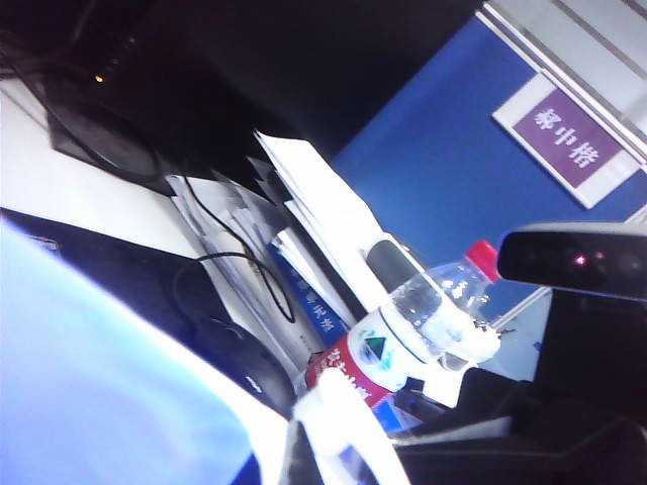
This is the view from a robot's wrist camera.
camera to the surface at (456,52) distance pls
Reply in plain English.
The camera sees the surface at (456,52) at a depth of 26 inches.

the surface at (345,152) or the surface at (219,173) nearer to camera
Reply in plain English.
Of the surface at (345,152) and the surface at (219,173), the camera is closer to the surface at (219,173).

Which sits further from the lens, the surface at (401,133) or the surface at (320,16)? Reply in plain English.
Between the surface at (320,16) and the surface at (401,133), the object deeper in the scene is the surface at (401,133).

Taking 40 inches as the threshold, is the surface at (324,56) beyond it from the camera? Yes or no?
No.

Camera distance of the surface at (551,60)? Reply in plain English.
The distance between the camera and the surface at (551,60) comes out to 25 inches.

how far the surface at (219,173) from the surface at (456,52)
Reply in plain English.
Straight-line distance, the surface at (219,173) to the surface at (456,52): 15 inches.

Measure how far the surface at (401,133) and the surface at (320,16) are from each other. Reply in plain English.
The vector from the surface at (401,133) to the surface at (320,16) has a length of 9 inches.

